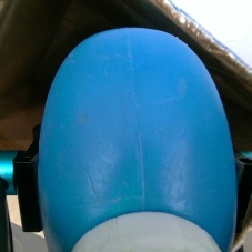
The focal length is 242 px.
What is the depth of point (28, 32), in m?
0.14
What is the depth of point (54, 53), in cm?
24.6
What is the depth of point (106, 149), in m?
0.07
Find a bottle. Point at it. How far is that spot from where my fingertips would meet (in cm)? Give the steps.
Where the fingertips would meet: pixel (124, 148), depth ≈ 11.4 cm
Bottle: pixel (135, 138), depth ≈ 6.8 cm
Ahead = object depth - fingertip depth = 6.8 - 11.4 = -4.6 cm
Right of the fingertips ≈ -0.1 cm
Down from the fingertips ≈ -0.6 cm
Distance = √(ahead² + right² + down²) = √((-4.6)² + (-0.1)² + (-0.6)²) = 4.6 cm
